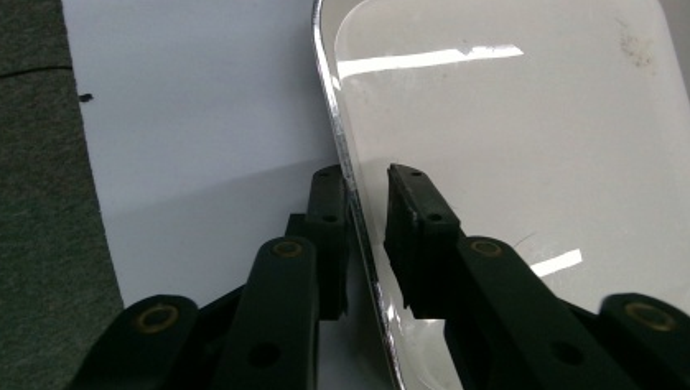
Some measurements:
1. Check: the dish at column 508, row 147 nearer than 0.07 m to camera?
no
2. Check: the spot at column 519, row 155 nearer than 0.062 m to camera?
no
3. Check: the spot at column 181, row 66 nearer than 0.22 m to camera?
yes
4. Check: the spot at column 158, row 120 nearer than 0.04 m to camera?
no
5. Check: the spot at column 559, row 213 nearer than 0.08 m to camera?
no
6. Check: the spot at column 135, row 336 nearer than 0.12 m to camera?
yes
